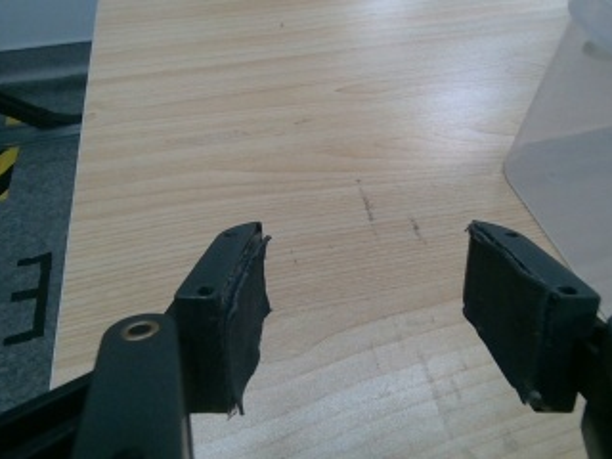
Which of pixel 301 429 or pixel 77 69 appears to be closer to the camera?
pixel 301 429

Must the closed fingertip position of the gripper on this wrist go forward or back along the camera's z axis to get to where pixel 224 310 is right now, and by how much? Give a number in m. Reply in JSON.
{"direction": "back", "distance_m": 0.040}

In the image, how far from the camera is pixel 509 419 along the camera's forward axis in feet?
0.513

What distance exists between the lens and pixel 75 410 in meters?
0.065

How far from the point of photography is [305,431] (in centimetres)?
15.6

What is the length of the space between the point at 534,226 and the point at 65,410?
0.216 meters

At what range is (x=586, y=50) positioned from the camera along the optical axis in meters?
0.162

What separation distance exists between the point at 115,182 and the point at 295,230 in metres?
0.103

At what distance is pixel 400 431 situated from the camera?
155 mm

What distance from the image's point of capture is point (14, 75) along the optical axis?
1262 mm

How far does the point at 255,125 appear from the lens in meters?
0.256

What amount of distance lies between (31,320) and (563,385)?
951mm

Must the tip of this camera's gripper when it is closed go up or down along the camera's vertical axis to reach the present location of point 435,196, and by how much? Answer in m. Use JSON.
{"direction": "up", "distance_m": 0.026}

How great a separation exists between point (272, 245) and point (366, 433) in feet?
0.307

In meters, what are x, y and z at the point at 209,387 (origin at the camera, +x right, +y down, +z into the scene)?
(-0.017, 0.028, 0.075)

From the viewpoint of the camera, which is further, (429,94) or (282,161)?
(429,94)

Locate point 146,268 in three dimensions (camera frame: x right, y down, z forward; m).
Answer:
(-0.075, 0.018, 0.198)

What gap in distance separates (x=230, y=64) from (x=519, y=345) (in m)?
0.272

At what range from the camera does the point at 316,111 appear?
0.263 metres

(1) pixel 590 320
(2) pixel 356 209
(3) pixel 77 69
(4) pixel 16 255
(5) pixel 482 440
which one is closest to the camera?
(1) pixel 590 320

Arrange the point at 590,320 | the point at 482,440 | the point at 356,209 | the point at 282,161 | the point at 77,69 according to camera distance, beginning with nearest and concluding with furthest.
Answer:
the point at 590,320
the point at 482,440
the point at 356,209
the point at 282,161
the point at 77,69

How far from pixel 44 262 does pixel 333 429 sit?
921 millimetres

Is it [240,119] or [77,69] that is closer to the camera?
[240,119]

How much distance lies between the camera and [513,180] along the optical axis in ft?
0.739

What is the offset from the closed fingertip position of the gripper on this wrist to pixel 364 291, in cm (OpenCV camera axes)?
(1.2, 2.1, 7.7)

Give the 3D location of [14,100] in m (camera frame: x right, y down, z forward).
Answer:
(-0.718, -0.318, 1.047)

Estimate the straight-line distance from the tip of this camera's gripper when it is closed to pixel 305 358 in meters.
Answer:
0.077
